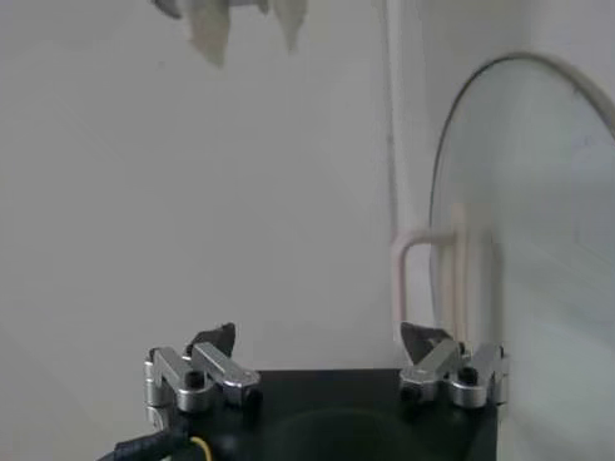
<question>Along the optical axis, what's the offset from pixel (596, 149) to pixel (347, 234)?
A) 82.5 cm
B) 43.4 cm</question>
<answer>B)</answer>
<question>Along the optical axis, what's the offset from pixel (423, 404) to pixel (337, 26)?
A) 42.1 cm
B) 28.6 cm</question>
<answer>A)</answer>
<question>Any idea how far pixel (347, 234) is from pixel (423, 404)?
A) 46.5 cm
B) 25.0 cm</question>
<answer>A)</answer>
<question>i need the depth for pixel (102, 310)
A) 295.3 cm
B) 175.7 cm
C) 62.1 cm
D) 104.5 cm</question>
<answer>C)</answer>
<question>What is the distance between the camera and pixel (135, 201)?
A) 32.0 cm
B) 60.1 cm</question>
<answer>B)</answer>
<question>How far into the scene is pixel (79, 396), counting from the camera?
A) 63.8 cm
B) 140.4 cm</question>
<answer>A)</answer>
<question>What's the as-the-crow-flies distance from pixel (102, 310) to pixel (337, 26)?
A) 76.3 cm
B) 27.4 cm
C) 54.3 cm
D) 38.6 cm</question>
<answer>C)</answer>
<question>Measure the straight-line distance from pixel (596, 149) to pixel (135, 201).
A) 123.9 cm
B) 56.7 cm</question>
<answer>B)</answer>
